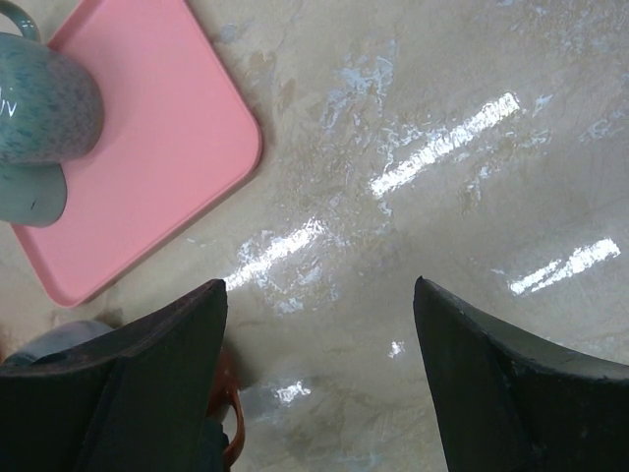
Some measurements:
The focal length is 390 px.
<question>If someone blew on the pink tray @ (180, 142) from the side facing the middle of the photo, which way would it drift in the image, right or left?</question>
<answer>Left.</answer>
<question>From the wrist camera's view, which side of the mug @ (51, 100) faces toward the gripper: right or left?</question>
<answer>Right.</answer>
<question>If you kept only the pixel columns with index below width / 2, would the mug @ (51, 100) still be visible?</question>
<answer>Yes.</answer>
